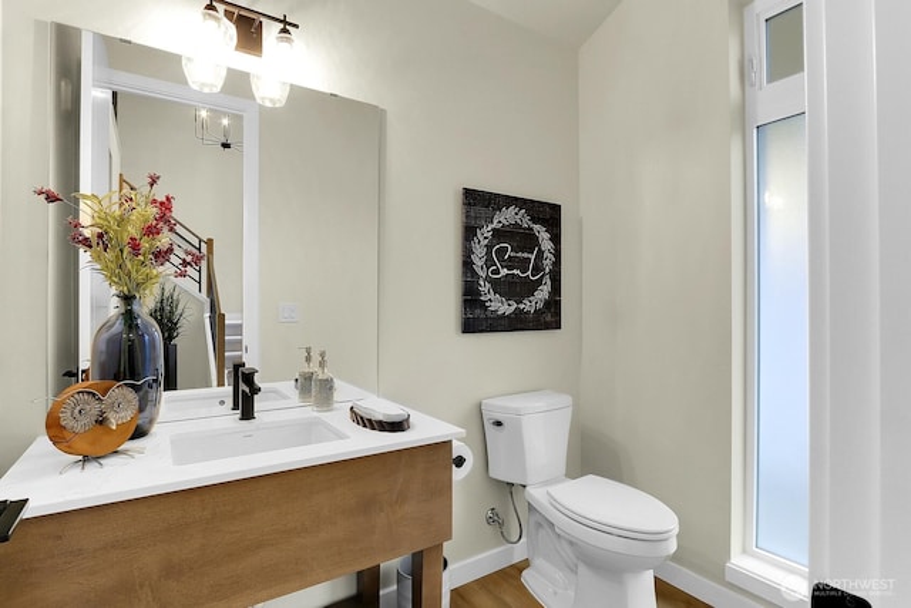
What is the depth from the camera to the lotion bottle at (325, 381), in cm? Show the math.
Edges: (325, 350), (322, 411)
True size parallel to the image plane ≈ 20.5 cm
Size in pixels = √((325 - 322)² + (411 - 350)²) = 61 px
Focal length ≈ 490 px
Distance = focal length · true size / size in pixels = 490 · 20.5 / 61 = 164.7 cm
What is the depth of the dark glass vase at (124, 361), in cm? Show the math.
Edges: (132, 296), (132, 439)
True size parallel to the image plane ≈ 37.3 cm
Size in pixels = 439 - 296 = 143 px
Distance = focal length · true size / size in pixels = 490 · 37.3 / 143 = 127.8 cm
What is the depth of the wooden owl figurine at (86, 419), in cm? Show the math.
Edges: (45, 417), (138, 417)
True size parallel to the image plane ≈ 20.6 cm
Size in pixels = 138 - 45 = 93 px
Distance = focal length · true size / size in pixels = 490 · 20.6 / 93 = 108.5 cm
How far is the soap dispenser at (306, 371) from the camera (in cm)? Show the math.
Edges: (307, 346), (302, 402)
True size parallel to the image plane ≈ 19.7 cm
Size in pixels = √((307 - 302)² + (402 - 346)²) = 56 px
Distance = focal length · true size / size in pixels = 490 · 19.7 / 56 = 172.4 cm
